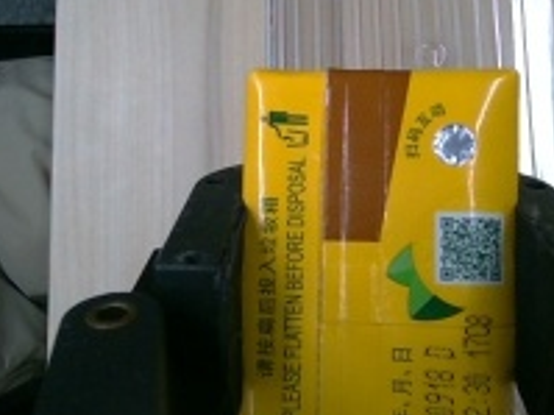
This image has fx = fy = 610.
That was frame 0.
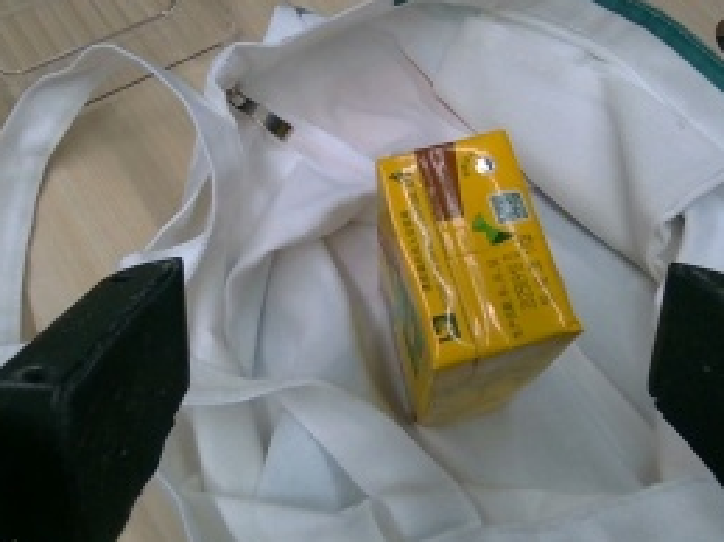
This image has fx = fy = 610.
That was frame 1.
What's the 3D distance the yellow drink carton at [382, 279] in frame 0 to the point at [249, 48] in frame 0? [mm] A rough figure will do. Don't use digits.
Two hundred forty-seven millimetres.
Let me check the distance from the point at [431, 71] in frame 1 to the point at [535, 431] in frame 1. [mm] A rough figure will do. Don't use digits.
One hundred seventy-four millimetres.
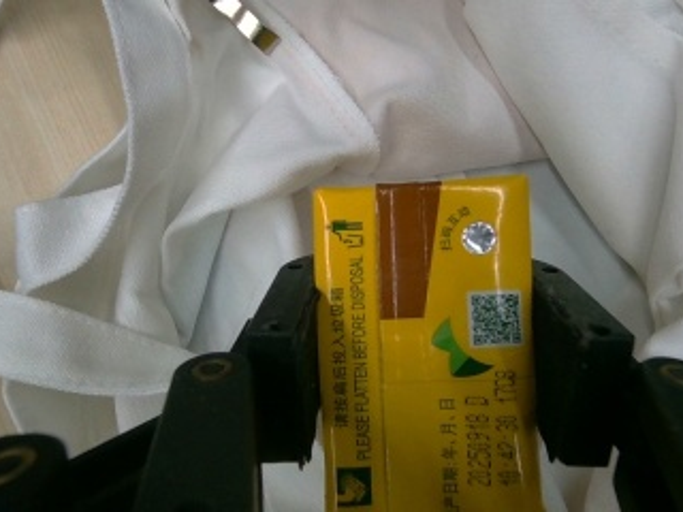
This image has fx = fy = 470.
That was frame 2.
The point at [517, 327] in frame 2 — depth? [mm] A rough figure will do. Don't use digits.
Sixty-nine millimetres.
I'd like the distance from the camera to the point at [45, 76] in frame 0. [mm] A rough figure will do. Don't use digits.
Four hundred seven millimetres.
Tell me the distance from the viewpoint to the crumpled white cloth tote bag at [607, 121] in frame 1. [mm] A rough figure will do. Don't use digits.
Two hundred sixty-eight millimetres.
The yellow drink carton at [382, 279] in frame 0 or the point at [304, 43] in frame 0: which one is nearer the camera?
The yellow drink carton at [382, 279] in frame 0.
